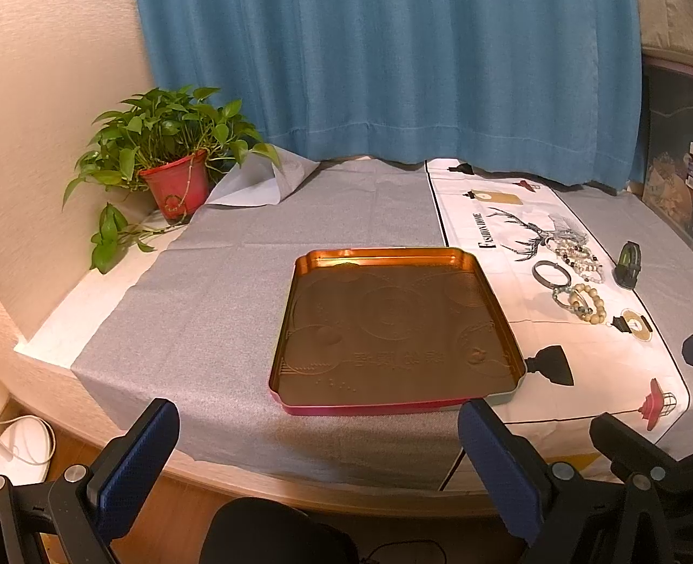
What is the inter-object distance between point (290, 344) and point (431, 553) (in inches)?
23.07

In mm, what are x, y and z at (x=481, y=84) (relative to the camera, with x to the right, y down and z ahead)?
(308, -439, 605)

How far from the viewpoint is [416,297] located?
406mm

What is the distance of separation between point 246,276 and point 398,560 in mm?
647

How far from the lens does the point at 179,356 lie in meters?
0.350

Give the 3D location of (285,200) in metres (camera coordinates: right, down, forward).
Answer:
(-0.126, -0.174, 0.685)

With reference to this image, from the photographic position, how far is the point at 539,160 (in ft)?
2.207

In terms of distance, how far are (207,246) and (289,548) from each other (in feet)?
1.631

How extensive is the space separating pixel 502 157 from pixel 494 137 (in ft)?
0.174

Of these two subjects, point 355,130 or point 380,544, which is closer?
point 380,544

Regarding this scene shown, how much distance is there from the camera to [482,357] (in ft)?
1.057

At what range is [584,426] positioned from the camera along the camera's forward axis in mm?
248

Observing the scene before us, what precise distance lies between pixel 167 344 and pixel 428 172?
68.9cm

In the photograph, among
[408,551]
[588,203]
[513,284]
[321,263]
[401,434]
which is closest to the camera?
[401,434]

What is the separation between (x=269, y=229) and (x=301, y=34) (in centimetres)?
45.9

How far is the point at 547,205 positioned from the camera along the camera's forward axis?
2.038 feet

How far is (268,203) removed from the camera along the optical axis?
0.674 meters

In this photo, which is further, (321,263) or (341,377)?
(321,263)

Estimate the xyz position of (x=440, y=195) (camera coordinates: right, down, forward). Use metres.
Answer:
(0.196, -0.179, 0.660)

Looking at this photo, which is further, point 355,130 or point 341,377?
point 355,130

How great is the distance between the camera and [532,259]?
460mm

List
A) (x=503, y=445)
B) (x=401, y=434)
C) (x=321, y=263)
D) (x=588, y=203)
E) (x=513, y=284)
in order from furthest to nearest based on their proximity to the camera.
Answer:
1. (x=588, y=203)
2. (x=321, y=263)
3. (x=513, y=284)
4. (x=401, y=434)
5. (x=503, y=445)

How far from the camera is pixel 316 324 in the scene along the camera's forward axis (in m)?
0.381
